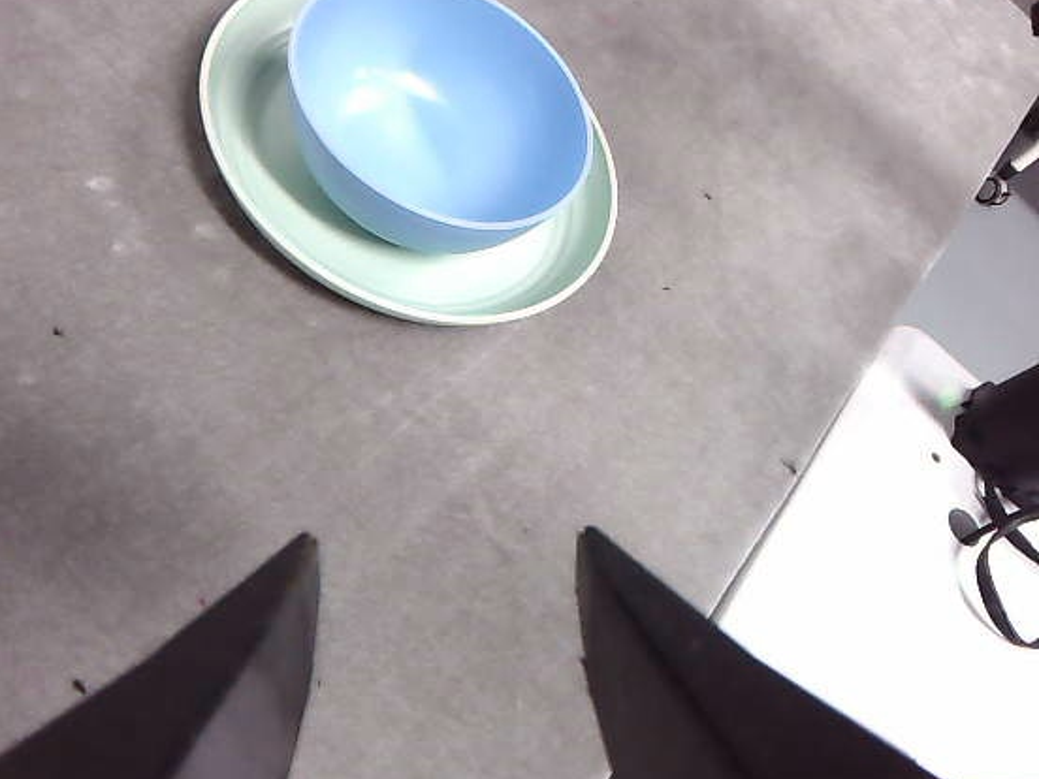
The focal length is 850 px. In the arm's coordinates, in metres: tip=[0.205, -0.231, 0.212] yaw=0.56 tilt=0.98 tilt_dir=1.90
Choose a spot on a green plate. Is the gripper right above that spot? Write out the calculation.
Green plate: pixel (505, 283)
Where the gripper would land: (261, 754)
Gap right in the image ≈ 0.089 m
Gap up in the image ≈ 0.206 m
Image right, in the arm's axes = (cos(yaw), sin(yaw)) = (cos(0.56), sin(0.56)) = (0.847, 0.531)
Image up, in the arm's axes = (-sin(yaw), cos(yaw)) = (-0.531, 0.847)
Move = gap right × image right + gap up × image up = 0.089 × (0.847, 0.531) + 0.206 × (-0.531, 0.847) = (-0.034, 0.222) m
Goal = tip + move = (0.205, -0.231) + (-0.034, 0.222) = (0.171, -0.009) m
Length of the move = √((-0.034)² + 0.222²) = 0.225 m
Lined up (within 0.02 m)? 0.225 ≥ 0.02, so no
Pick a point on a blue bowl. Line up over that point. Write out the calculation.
Blue bowl: pixel (447, 132)
Where the gripper would land: (261, 754)
Gap right in the image ≈ 0.055 m
Gap up in the image ≈ 0.281 m
Image right, in the arm's axes = (cos(yaw), sin(yaw)) = (cos(0.56), sin(0.56)) = (0.847, 0.531)
Image up, in the arm's axes = (-sin(yaw), cos(yaw)) = (-0.531, 0.847)
Move = gap right × image right + gap up × image up = 0.055 × (0.847, 0.531) + 0.281 × (-0.531, 0.847) = (-0.103, 0.267) m
Goal = tip + move = (0.205, -0.231) + (-0.103, 0.267) = (0.102, 0.036) m
Length of the move = √((-0.103)² + 0.267²) = 0.286 m
Already lined up (within 0.02 m)? 0.286 ≥ 0.02, so no
